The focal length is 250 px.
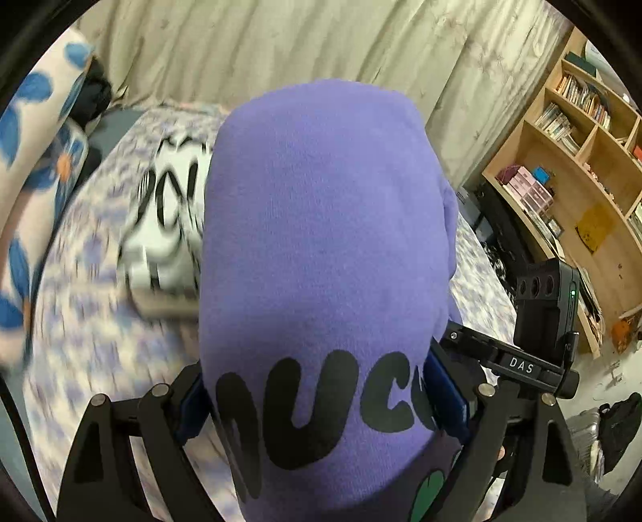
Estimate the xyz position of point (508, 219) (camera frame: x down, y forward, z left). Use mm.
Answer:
(-292, 1046, -1047)

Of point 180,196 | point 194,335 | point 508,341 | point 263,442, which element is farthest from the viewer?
point 508,341

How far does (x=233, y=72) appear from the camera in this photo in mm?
744

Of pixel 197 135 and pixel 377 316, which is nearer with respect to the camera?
pixel 377 316

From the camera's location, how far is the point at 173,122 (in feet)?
2.399

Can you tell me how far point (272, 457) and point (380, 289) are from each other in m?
0.064

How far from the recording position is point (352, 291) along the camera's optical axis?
0.071 meters

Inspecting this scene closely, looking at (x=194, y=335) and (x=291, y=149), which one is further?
(x=194, y=335)

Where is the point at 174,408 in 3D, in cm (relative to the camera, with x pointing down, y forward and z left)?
(4.8, 6.6, 5.1)

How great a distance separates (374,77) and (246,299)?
1.235 meters

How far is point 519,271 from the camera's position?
1000mm

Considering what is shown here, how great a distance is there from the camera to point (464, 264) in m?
0.876

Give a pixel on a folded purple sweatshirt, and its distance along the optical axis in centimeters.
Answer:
(321,209), 7.5 centimeters

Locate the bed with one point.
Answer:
(80, 321)

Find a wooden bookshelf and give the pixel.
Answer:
[581, 160]

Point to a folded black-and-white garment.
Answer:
[168,224]

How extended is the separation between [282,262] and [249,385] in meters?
0.040

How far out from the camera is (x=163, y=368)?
32.5 cm

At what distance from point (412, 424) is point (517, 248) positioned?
1.410 metres

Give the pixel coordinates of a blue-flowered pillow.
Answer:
(31, 160)

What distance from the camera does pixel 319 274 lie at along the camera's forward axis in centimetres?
7.2

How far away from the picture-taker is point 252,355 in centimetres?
7.0

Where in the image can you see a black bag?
[618, 421]
